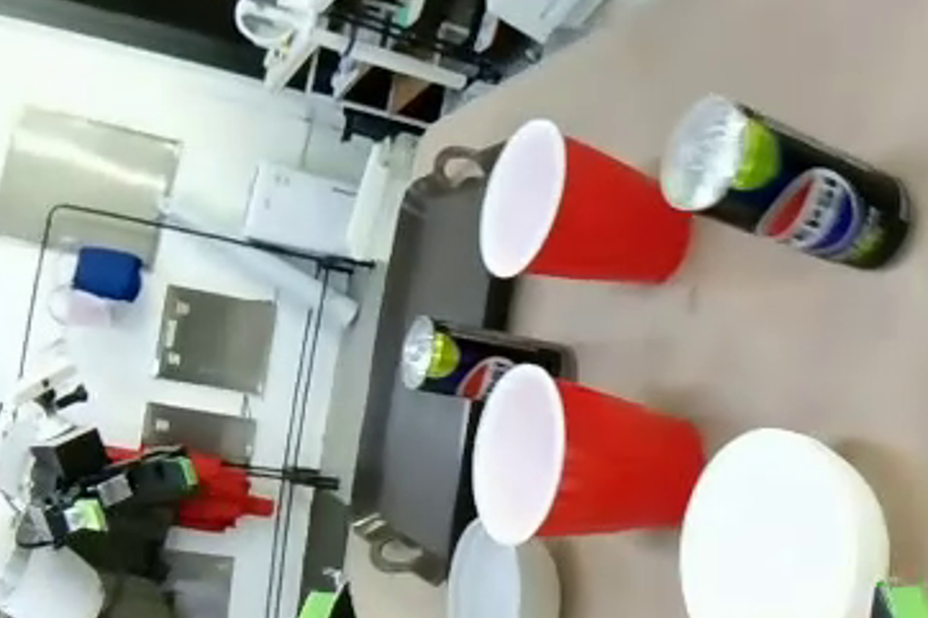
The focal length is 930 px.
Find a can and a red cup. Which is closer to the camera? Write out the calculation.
Can: at (739, 167), depth ≈ 36.5 cm
Red cup: at (570, 211), depth ≈ 51.9 cm
Comparison: 36.5 < 51.9
Closer to the camera: can
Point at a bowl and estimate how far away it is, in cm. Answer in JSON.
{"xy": [501, 588], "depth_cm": 62.7}
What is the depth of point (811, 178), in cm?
38.2
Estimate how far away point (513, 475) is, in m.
0.509
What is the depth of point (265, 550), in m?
4.443
